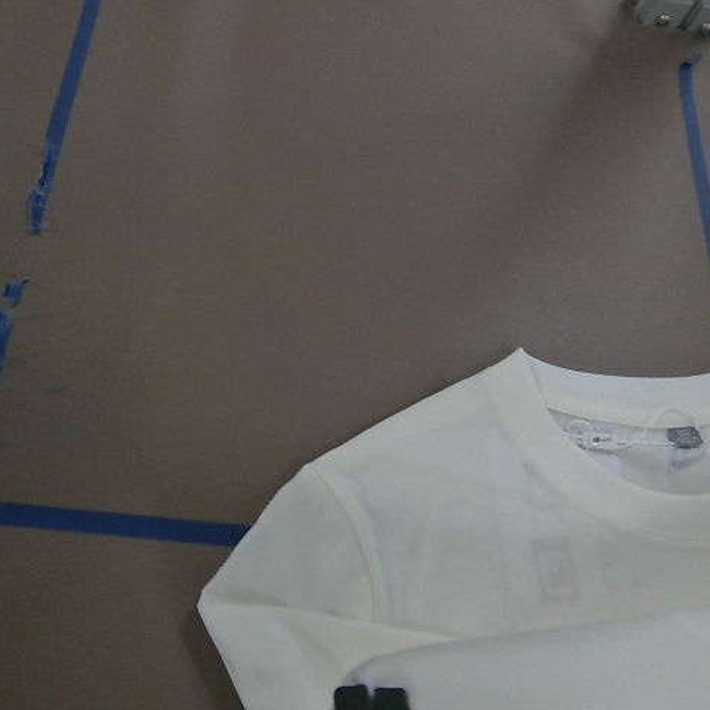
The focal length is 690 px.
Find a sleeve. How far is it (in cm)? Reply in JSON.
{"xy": [287, 607], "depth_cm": 30.9}
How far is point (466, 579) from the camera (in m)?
0.32
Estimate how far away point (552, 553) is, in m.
0.33
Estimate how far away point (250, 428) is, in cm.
34.0
